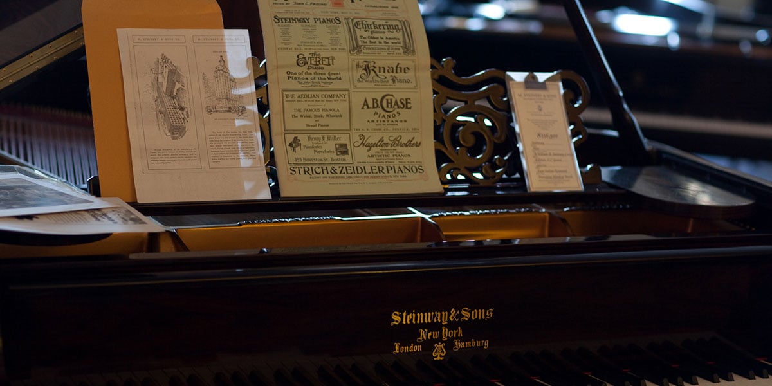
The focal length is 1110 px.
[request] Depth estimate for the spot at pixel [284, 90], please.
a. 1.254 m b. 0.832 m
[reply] a. 1.254 m
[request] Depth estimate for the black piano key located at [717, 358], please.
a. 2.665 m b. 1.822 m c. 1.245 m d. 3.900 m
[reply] c. 1.245 m
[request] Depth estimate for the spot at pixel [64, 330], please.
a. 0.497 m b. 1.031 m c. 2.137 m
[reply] b. 1.031 m
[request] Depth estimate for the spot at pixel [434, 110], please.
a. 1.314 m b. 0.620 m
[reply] a. 1.314 m
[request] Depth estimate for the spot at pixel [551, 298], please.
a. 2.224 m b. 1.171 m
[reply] b. 1.171 m
